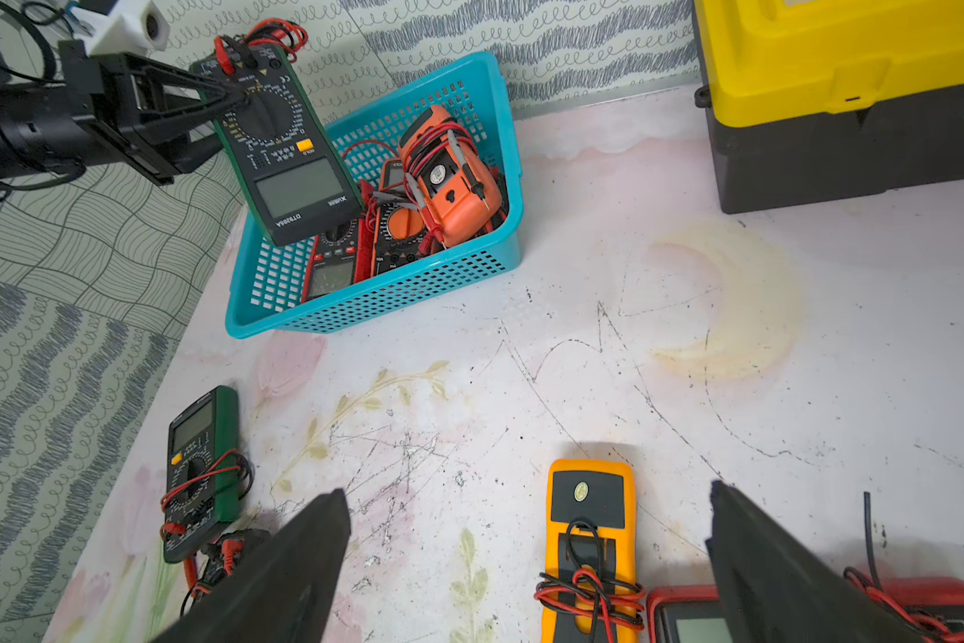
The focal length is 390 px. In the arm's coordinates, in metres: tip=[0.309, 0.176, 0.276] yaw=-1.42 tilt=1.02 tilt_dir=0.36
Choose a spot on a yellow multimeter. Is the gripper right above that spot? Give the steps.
Yellow multimeter: at (593, 493)
Spot straight below the gripper: (624, 523)
Gap right in the picture ~ -0.021 m
Gap up in the picture ~ 0.018 m
Picture right, in the arm's axes = (cos(yaw), sin(yaw)) = (cos(-1.42), sin(-1.42)) = (0.150, -0.989)
Picture up, in the arm's axes = (-sin(yaw), cos(yaw)) = (0.989, 0.150)
Move = gap right * picture right + gap up * picture up = -0.021 * (0.150, -0.989) + 0.018 * (0.989, 0.150) = (0.015, 0.023) m
Goal = tip + move = (0.309, 0.176) + (0.015, 0.023) = (0.324, 0.199) m
Length of the move = sqrt(0.015**2 + 0.023**2) = 0.027 m
Lined up (within 0.02 m)? 0.027 >= 0.02, so no
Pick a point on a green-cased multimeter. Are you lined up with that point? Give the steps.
Green-cased multimeter: at (303, 194)
Spot straight below the gripper: (624, 523)
Gap right in the picture ~ -0.235 m
Gap up in the picture ~ 0.237 m
Picture right, in the arm's axes = (cos(yaw), sin(yaw)) = (cos(-1.42), sin(-1.42)) = (0.150, -0.989)
Picture up, in the arm's axes = (-sin(yaw), cos(yaw)) = (0.989, 0.150)
Move = gap right * picture right + gap up * picture up = -0.235 * (0.150, -0.989) + 0.237 * (0.989, 0.150) = (0.199, 0.268) m
Goal = tip + move = (0.309, 0.176) + (0.199, 0.268) = (0.508, 0.444) m
Length of the move = sqrt(0.199**2 + 0.268**2) = 0.334 m
Lined up (within 0.02 m)? 0.334 >= 0.02, so no
